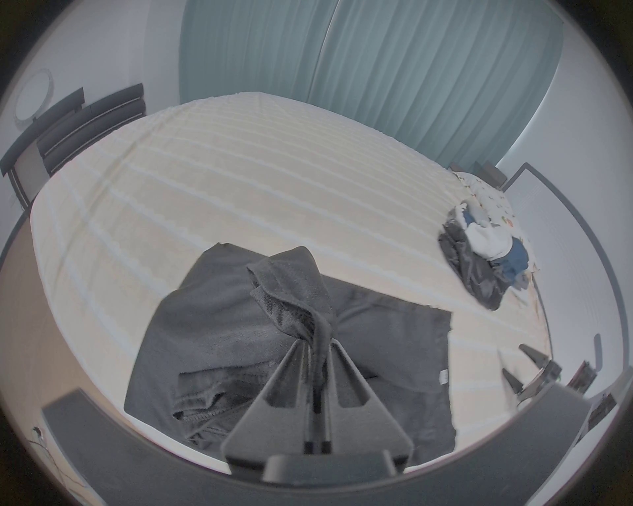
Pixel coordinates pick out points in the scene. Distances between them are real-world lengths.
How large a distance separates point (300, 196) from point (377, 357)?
28.1 centimetres

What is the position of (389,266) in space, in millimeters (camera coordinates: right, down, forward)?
(122, 21, 274)

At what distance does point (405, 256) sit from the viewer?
0.298 meters

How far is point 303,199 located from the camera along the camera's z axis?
1.012 ft

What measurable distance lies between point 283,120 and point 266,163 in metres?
0.383

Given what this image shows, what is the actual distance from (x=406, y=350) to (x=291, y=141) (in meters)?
0.559

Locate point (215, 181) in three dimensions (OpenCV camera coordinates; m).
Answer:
(-0.188, -0.134, 0.278)

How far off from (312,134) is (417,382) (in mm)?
701

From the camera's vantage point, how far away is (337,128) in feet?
2.179

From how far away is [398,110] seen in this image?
1.003 m

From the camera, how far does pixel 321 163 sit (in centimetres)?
41.0

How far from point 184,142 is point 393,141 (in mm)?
1036

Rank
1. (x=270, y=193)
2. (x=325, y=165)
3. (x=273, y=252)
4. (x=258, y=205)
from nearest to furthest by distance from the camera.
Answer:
(x=273, y=252) → (x=258, y=205) → (x=270, y=193) → (x=325, y=165)

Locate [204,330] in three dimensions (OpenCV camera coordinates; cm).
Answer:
(-10.5, 7.3, 13.5)

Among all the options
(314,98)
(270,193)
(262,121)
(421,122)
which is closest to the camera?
(270,193)

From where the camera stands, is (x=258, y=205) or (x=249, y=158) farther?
(x=249, y=158)

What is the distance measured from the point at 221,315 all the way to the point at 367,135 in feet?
3.108

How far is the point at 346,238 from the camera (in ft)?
0.925

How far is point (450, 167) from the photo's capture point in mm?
1193

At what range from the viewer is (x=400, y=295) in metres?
0.245

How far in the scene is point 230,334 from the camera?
139mm

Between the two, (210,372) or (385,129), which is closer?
(210,372)

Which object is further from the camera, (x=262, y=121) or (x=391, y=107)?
(x=391, y=107)
